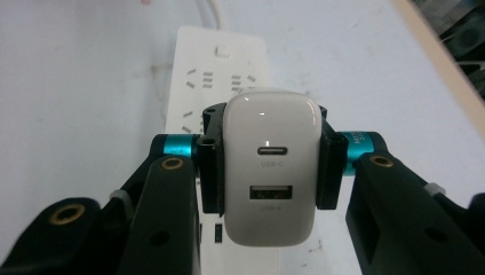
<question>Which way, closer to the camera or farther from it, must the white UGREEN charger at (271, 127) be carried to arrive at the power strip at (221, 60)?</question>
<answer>farther</answer>
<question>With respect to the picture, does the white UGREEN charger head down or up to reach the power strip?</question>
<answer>up</answer>
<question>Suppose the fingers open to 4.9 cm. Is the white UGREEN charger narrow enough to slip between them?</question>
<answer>yes</answer>
